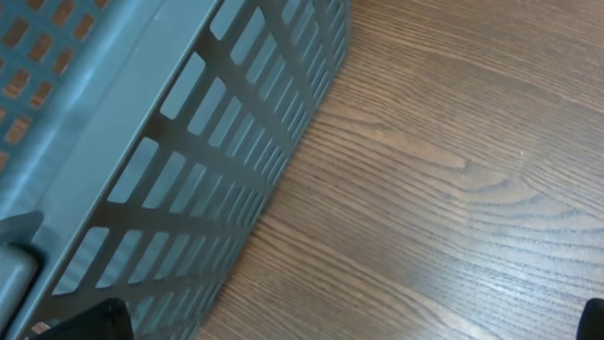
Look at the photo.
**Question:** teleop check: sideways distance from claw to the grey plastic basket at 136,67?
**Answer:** 6.5 centimetres left.

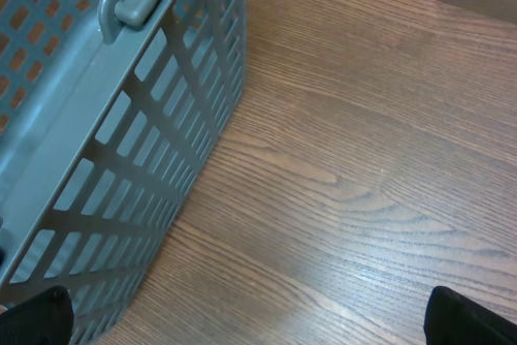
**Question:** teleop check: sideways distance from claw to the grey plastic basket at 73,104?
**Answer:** 6.5 centimetres left.

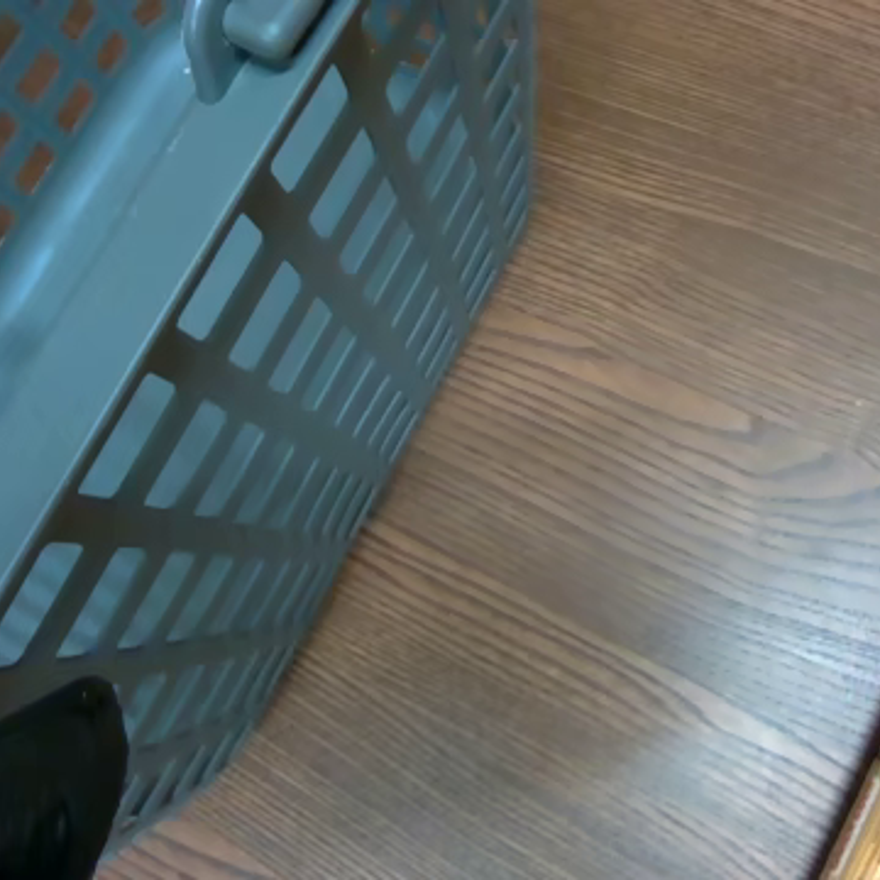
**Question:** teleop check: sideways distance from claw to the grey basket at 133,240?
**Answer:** 6.9 centimetres left.

